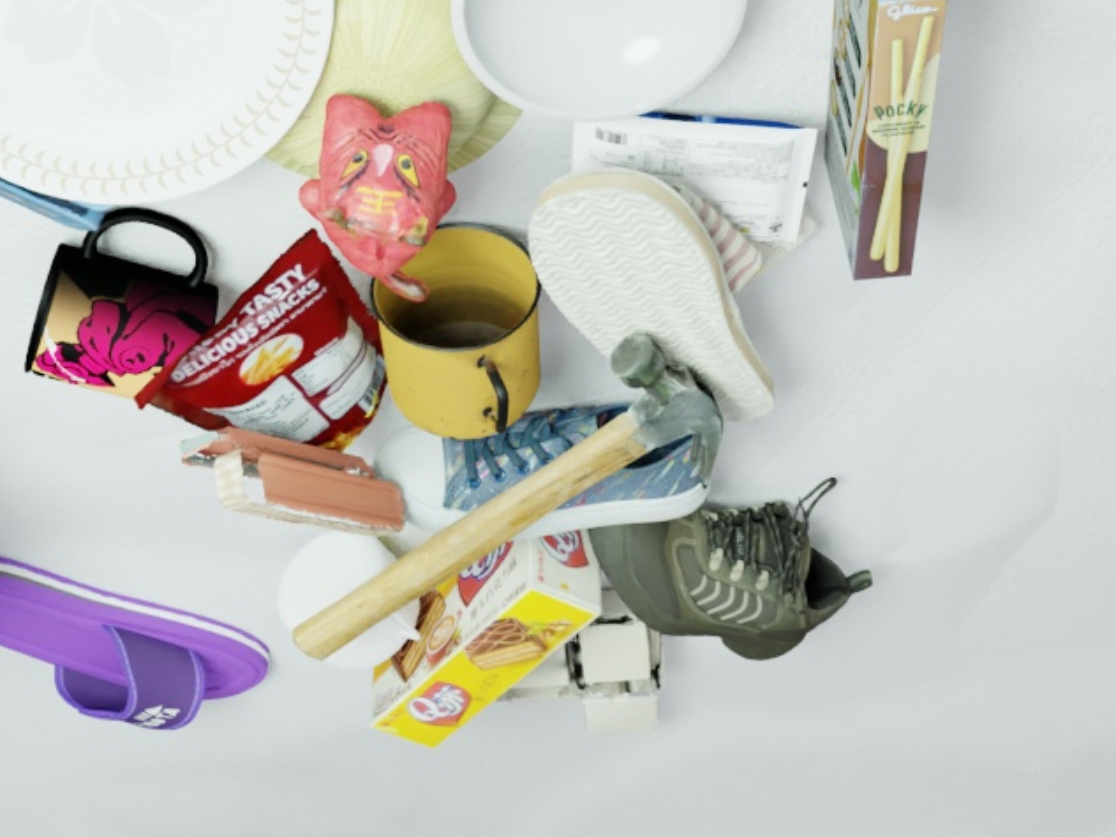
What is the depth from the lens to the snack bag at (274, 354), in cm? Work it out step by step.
Opposite edges: (140, 405), (316, 233)
Real span across the view ≈ 14.8 cm
Span in pixels = sqrt((316 - 140)^2 + (405 - 233)^2) = 246 px
Focal length ≈ 1620 px
Distance from the camera = focal length * real span / span in pixels = 1620 * 14.8 / 246 = 97.5 cm
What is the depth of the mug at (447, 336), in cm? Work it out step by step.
Opposite edges: (458, 223), (458, 439)
Real span across the view ≈ 13.1 cm
Span in pixels = 439 - 223 = 216 px
Distance from the camera = focal length * real span / span in pixels = 1620 * 13.1 / 216 = 98.2 cm
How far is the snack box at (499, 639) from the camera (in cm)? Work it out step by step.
Opposite edges: (374, 719), (590, 551)
Real span across the view ≈ 20.5 cm
Span in pixels = sqrt((590 - 374)^2 + (719 - 551)^2) = 274 px
Distance from the camera = focal length * real span / span in pixels = 1620 * 20.5 / 274 = 121.2 cm
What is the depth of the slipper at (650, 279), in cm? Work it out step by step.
Opposite edges: (528, 251), (767, 374)
Real span across the view ≈ 16.1 cm
Span in pixels = sqrt((767 - 528)^2 + (374 - 251)^2) = 269 px
Distance from the camera = focal length * real span / span in pixels = 1620 * 16.1 / 269 = 97.0 cm
